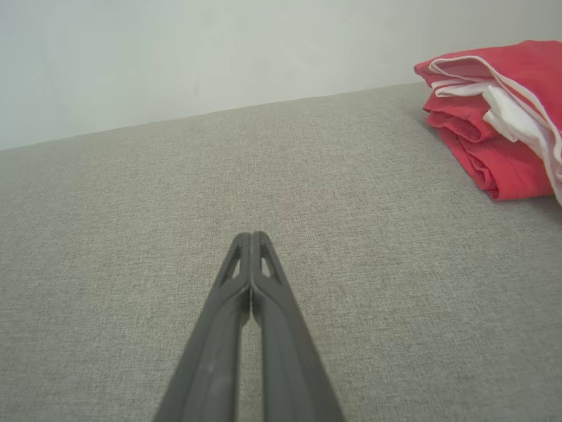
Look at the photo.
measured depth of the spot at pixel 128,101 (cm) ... 59
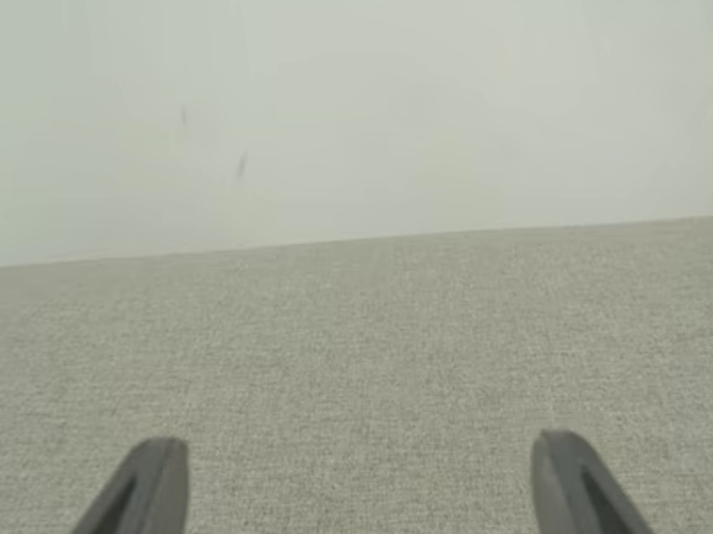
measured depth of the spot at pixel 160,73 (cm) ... 63
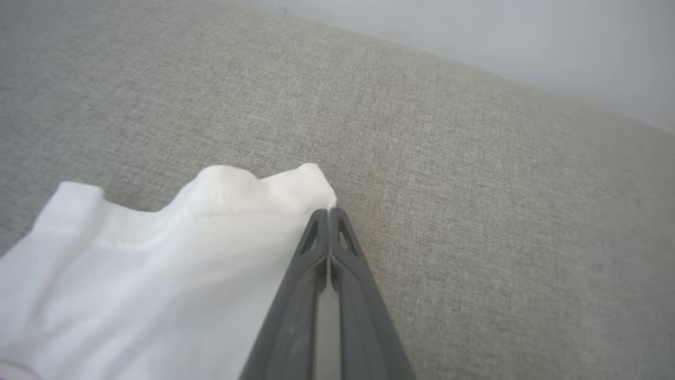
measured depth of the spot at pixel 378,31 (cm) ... 31
